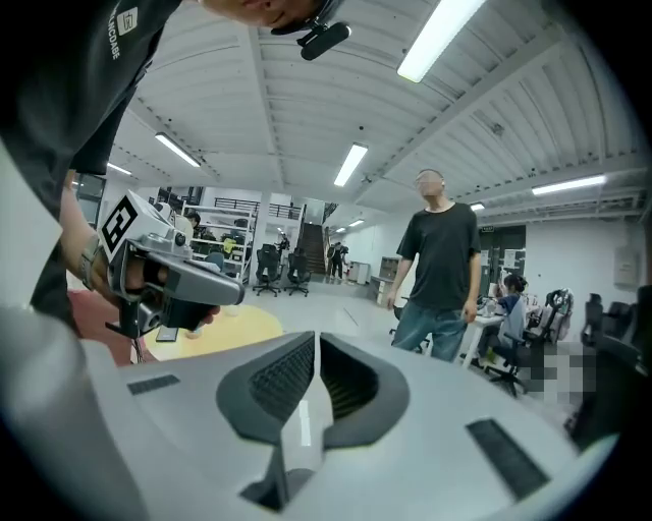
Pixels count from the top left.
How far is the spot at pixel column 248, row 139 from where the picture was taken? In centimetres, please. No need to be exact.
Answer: 201 centimetres
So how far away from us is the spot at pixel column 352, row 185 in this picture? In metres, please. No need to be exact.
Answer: 3.28 metres
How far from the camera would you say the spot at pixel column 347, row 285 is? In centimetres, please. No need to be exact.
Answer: 422 centimetres
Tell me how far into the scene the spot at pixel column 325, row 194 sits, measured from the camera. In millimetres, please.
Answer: 3793 millimetres
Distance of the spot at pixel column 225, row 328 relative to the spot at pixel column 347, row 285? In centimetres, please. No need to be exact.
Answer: 388 centimetres
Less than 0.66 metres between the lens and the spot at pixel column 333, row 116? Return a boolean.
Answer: False
